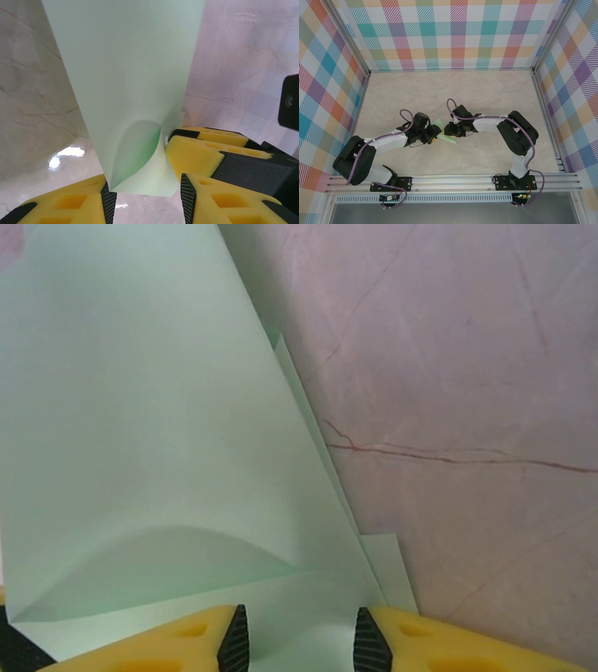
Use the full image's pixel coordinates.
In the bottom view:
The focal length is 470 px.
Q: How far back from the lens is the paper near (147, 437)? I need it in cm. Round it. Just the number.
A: 12
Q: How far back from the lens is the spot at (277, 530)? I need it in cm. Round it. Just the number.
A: 10
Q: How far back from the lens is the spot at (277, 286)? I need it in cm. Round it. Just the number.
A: 9
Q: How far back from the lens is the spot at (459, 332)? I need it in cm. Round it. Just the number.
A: 7
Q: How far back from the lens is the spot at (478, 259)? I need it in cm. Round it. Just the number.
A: 6
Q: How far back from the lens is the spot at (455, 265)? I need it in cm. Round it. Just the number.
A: 7
